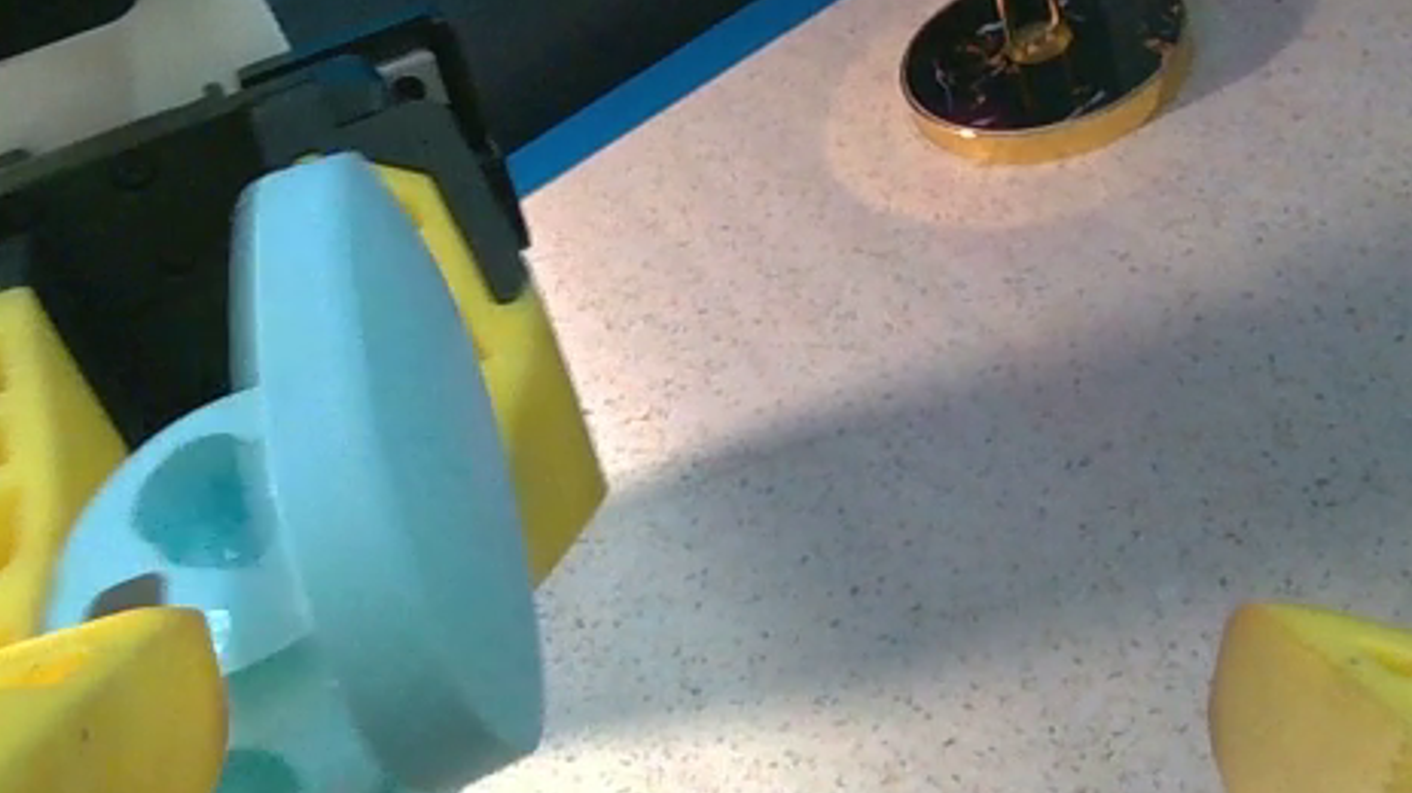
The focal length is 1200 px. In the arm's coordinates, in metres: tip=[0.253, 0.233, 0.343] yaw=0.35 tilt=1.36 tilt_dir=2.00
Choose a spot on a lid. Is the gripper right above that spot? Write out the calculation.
Lid: at (373, 459)
Going straight down, the gripper lands: below the picture
Error right in the picture ~ -0.014 m
Error up in the picture ~ 0.002 m
Picture right, in the arm's axes = (cos(yaw), sin(yaw)) = (cos(0.35), sin(0.35)) = (0.939, 0.343)
Picture up, in the arm's axes = (-sin(yaw), cos(yaw)) = (-0.343, 0.939)
Move = error right * picture right + error up * picture up = -0.014 * (0.939, 0.343) + 0.002 * (-0.343, 0.939) = (-0.014, -0.003) m
Target = tip + move = (0.253, 0.233) + (-0.014, -0.003) = (0.239, 0.230) m
Distance to move = sqrt((-0.014)**2 + (-0.003)**2) = 0.014 m
Lined up (within 0.02 m)? 0.014 < 0.02, so yes
